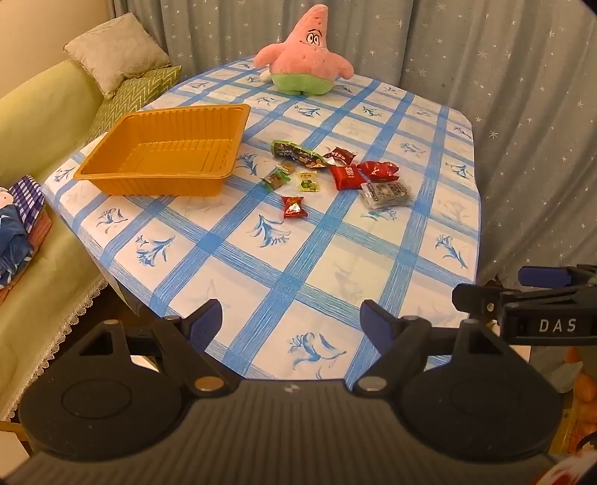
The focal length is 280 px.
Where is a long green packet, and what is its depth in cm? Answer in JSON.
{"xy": [297, 152], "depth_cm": 45.0}
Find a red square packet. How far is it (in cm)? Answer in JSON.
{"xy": [348, 176], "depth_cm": 41.6}
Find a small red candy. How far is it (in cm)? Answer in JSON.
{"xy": [294, 207], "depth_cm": 38.1}
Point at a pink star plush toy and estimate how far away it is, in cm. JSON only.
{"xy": [306, 56], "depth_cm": 54.9}
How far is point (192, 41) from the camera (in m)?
1.06
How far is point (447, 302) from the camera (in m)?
0.31
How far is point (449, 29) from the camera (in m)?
0.58
